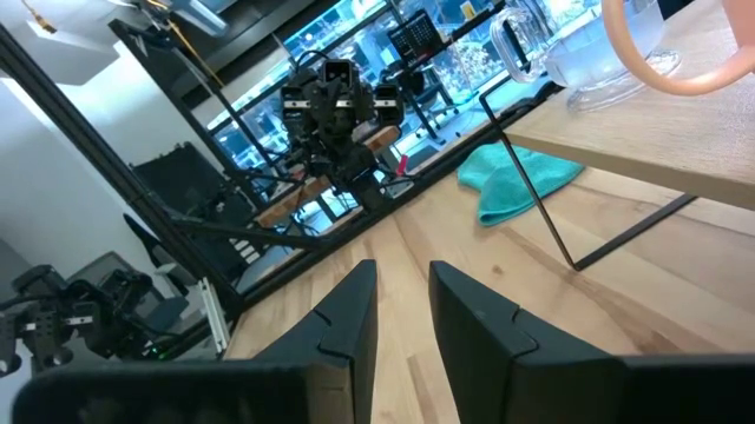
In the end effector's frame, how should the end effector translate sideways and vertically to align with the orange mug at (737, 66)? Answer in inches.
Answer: right by 4.5 in, then up by 2.2 in
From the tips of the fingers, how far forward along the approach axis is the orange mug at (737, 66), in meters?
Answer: 0.044 m
